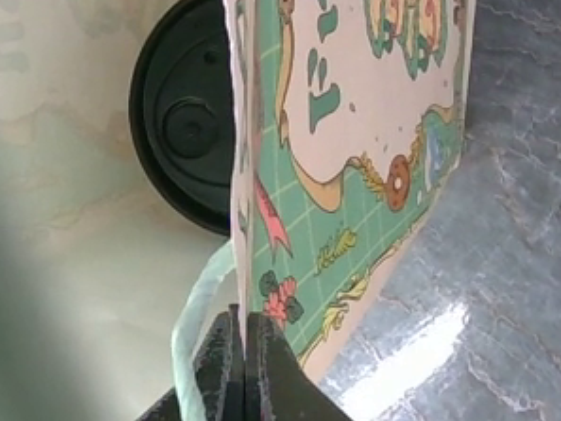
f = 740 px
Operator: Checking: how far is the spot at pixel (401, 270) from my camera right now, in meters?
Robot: 0.376
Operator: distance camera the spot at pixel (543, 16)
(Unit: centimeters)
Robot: 34.1
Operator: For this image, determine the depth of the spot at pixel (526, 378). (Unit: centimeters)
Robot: 36.2
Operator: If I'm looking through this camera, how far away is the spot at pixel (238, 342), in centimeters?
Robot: 12.7
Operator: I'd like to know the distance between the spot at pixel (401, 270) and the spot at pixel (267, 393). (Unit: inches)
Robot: 11.1
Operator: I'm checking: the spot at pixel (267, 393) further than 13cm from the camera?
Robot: no
